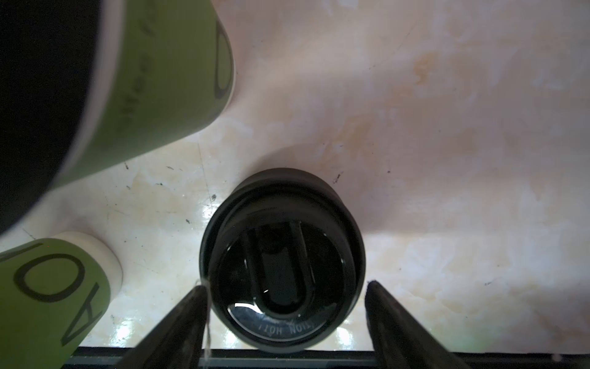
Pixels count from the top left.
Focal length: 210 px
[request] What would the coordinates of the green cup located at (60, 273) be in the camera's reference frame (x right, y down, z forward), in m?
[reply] (-0.131, 0.054, 0.119)
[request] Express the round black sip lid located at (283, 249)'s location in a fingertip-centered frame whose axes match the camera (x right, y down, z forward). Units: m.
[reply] (0.000, -0.018, 0.002)
